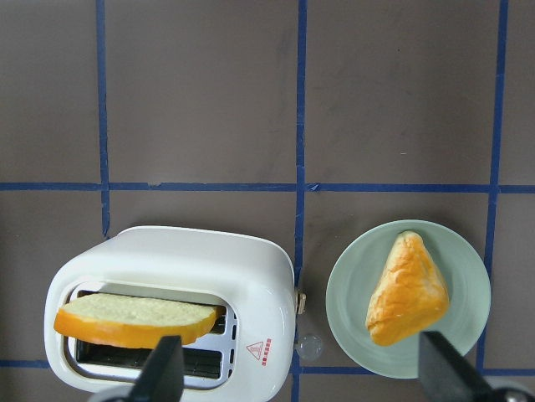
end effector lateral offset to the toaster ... Left: 38 millimeters
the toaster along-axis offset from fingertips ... 173 millimeters
